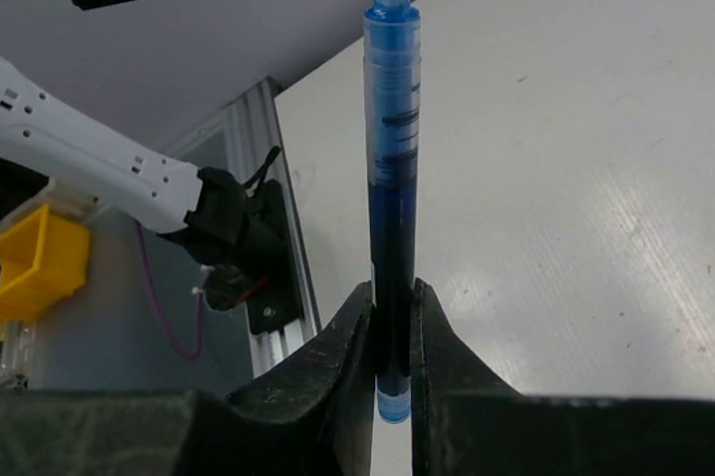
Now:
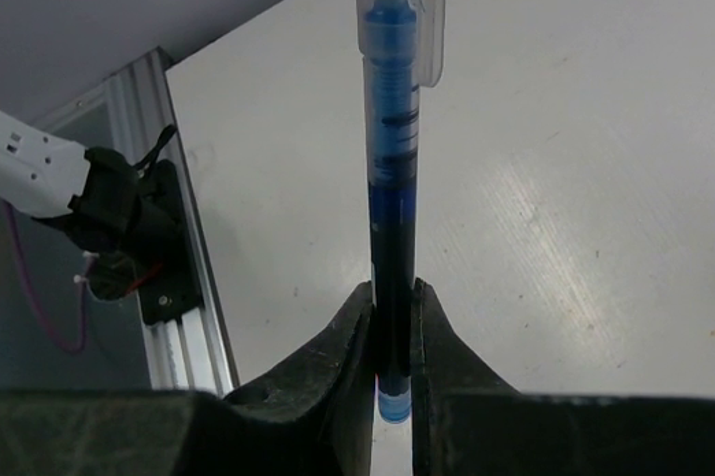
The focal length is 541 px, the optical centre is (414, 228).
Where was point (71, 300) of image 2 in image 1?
[190, 310]
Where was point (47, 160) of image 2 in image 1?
[165, 180]
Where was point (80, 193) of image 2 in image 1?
[193, 209]
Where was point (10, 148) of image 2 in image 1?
[134, 169]
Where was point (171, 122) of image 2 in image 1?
[278, 144]
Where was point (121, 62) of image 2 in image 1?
[236, 92]
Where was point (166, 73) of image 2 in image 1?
[275, 99]
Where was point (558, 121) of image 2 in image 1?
[662, 126]
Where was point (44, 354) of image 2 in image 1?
[166, 360]
